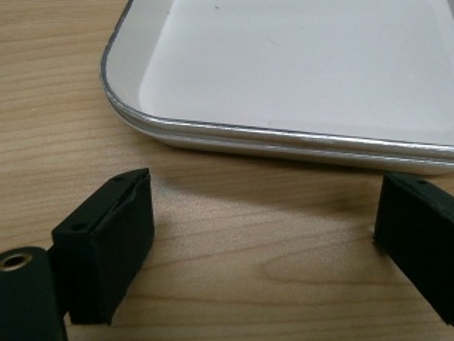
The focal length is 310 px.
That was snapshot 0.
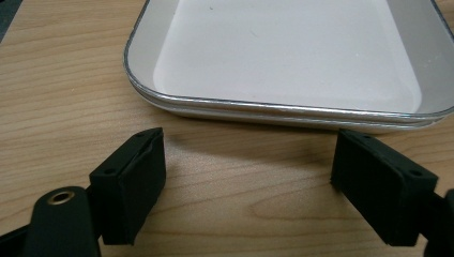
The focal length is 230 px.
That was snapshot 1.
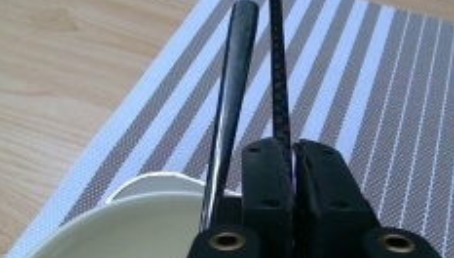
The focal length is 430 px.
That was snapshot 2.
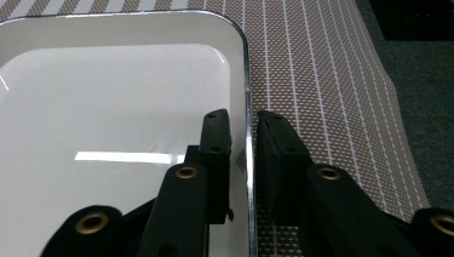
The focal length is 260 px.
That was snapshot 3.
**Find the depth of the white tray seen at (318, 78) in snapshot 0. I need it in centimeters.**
The white tray seen at (318, 78) in snapshot 0 has a depth from the camera of 12.9 centimetres.

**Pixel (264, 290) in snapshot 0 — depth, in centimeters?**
The camera sees pixel (264, 290) in snapshot 0 at a depth of 9.5 centimetres.

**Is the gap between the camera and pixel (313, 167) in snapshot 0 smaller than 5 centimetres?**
No.

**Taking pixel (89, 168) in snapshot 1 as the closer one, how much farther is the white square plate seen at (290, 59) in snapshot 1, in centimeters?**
From the camera, the white square plate seen at (290, 59) in snapshot 1 is more distant than pixel (89, 168) in snapshot 1 by 2.3 centimetres.

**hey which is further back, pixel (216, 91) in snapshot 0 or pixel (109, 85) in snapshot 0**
Measured from the camera, the farther of pixel (216, 91) in snapshot 0 and pixel (109, 85) in snapshot 0 is pixel (216, 91) in snapshot 0.

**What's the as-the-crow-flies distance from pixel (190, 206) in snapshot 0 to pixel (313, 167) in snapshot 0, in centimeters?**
The direct distance between pixel (190, 206) in snapshot 0 and pixel (313, 167) in snapshot 0 works out to 4.8 centimetres.

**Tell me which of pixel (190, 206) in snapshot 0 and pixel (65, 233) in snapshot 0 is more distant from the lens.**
Of pixel (190, 206) in snapshot 0 and pixel (65, 233) in snapshot 0, the one with the larger depth is pixel (190, 206) in snapshot 0.

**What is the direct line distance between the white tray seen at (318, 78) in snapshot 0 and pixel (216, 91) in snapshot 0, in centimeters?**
Measured point to point, the white tray seen at (318, 78) in snapshot 0 and pixel (216, 91) in snapshot 0 are 4.4 centimetres apart.

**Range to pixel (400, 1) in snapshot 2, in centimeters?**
Seen from the camera, pixel (400, 1) in snapshot 2 lies at a depth of 36.3 centimetres.

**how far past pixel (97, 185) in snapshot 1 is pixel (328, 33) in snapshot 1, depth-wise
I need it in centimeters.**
From the viewpoint, pixel (328, 33) in snapshot 1 is farther than pixel (97, 185) in snapshot 1 by approximately 7.8 centimetres.

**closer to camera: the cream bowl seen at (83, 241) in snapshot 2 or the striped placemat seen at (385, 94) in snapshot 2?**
When the cream bowl seen at (83, 241) in snapshot 2 and the striped placemat seen at (385, 94) in snapshot 2 are compared by distance to the camera, the closer is the cream bowl.

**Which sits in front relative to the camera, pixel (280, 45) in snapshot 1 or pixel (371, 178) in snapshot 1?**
Between pixel (280, 45) in snapshot 1 and pixel (371, 178) in snapshot 1, the one that comes first in depth is pixel (371, 178) in snapshot 1.

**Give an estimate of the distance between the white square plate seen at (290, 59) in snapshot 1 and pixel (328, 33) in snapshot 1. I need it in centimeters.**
The distance from the white square plate seen at (290, 59) in snapshot 1 to pixel (328, 33) in snapshot 1 is 3.3 centimetres.

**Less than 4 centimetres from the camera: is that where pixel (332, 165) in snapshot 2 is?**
No.

